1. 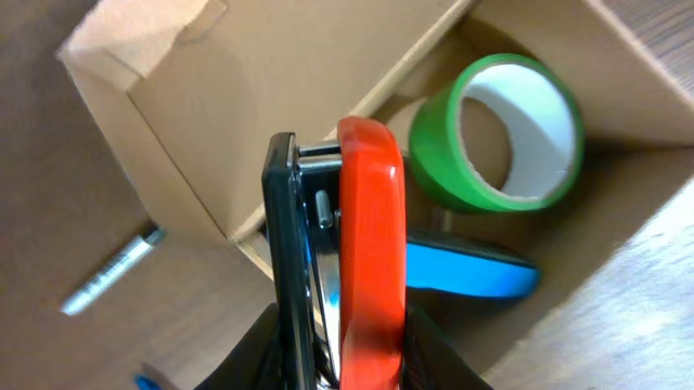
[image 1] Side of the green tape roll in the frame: right.
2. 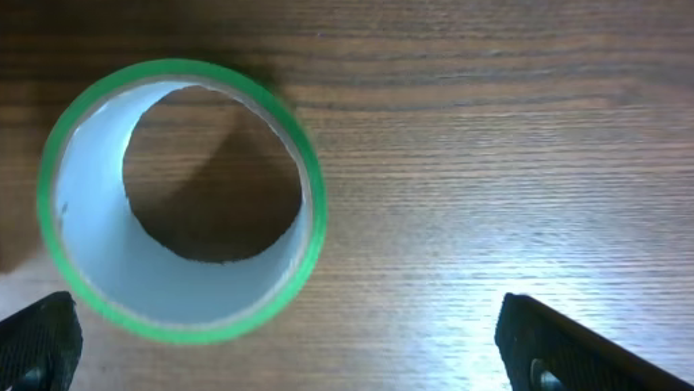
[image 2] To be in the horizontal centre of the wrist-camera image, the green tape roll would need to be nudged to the right.
